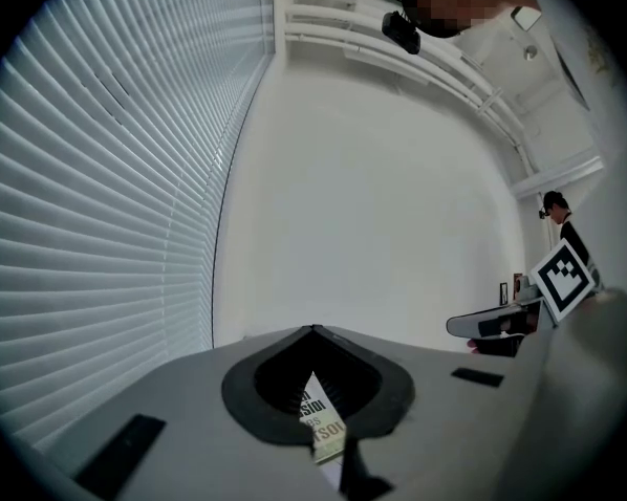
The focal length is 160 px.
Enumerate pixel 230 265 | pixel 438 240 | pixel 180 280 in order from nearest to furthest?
pixel 180 280
pixel 230 265
pixel 438 240

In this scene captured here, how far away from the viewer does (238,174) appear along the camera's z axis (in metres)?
0.461

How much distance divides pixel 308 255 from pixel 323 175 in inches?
16.49

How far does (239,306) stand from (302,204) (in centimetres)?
53.2

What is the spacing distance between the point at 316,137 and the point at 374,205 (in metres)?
0.513

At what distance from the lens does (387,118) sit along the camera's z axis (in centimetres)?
90.1

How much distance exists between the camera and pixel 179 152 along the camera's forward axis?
23.4 centimetres

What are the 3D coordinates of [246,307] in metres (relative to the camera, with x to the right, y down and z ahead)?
(-0.297, 0.258, 0.653)

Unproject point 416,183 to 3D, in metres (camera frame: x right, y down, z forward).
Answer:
(0.642, -0.412, 0.845)

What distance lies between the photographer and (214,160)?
0.373m

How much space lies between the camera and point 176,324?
260 millimetres

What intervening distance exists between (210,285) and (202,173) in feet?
0.981

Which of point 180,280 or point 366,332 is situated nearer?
point 180,280

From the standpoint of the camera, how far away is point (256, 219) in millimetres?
702

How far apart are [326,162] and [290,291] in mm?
684

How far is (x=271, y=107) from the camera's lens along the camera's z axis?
78.7 cm

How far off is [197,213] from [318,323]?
640mm

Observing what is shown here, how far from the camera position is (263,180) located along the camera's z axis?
729 millimetres

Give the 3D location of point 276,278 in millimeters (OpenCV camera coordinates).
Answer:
(-166, 125, 689)

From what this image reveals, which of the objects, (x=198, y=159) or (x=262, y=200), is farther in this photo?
(x=262, y=200)

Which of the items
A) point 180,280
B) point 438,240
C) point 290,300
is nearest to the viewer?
point 180,280

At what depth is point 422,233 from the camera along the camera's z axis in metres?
0.805

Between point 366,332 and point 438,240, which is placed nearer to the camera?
point 366,332
